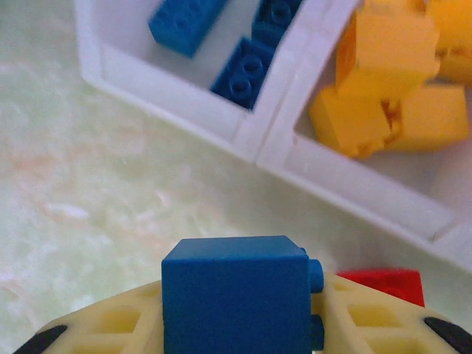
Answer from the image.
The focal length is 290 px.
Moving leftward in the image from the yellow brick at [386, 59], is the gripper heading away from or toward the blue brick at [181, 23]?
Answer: toward
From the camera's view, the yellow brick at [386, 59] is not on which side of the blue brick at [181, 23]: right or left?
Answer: left
